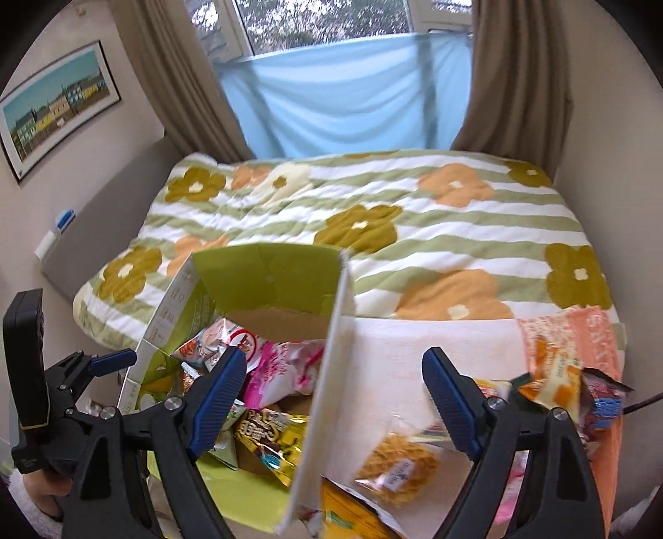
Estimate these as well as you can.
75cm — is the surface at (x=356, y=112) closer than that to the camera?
no
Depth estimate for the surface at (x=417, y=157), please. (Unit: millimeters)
967
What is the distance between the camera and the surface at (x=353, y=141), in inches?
51.8
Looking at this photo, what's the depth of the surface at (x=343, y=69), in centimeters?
99.7
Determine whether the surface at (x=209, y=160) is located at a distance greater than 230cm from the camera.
no
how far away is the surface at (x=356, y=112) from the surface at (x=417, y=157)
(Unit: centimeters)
51.3
